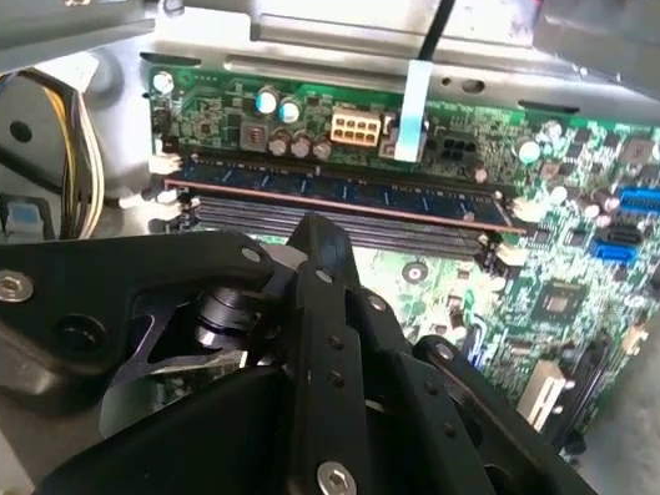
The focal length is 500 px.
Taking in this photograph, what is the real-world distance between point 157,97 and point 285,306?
13.2 cm

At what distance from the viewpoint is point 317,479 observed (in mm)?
60

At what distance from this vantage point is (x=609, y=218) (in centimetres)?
21.0

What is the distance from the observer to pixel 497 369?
0.265m

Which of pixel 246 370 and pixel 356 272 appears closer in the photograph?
pixel 246 370

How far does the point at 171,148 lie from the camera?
0.668 feet

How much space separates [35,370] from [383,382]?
6.0 centimetres

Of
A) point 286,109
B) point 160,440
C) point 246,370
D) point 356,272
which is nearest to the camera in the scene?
point 160,440

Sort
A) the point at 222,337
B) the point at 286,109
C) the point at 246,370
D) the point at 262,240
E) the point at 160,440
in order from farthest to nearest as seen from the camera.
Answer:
the point at 262,240 → the point at 286,109 → the point at 222,337 → the point at 246,370 → the point at 160,440

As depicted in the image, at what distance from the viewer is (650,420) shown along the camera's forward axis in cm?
24.5

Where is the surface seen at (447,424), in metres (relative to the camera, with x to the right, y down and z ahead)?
(0.019, 0.029, 0.082)

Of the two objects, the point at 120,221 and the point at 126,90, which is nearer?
the point at 126,90

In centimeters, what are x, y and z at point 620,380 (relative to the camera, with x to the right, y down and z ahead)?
(15.4, 7.1, 26.7)

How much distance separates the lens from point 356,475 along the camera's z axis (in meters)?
0.064

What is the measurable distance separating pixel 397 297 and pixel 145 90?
0.149 m

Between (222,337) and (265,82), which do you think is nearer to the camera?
(222,337)

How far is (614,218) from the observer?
22.1 cm

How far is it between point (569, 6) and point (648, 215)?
102 mm

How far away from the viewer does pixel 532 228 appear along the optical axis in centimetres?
20.4

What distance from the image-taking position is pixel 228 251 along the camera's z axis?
107 mm

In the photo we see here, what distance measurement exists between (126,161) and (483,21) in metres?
0.164

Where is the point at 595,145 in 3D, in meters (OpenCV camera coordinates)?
(0.108, -0.042, 0.206)

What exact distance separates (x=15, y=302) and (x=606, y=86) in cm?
22.2
